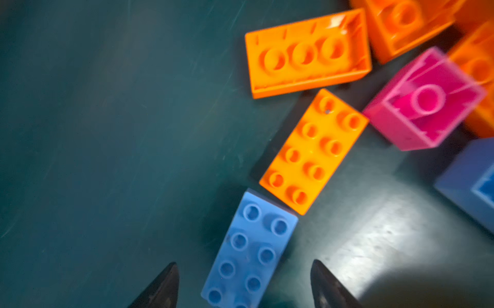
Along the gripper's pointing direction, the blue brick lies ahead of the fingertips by 10 millimetres.
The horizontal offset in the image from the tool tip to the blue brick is 4 millimetres right.
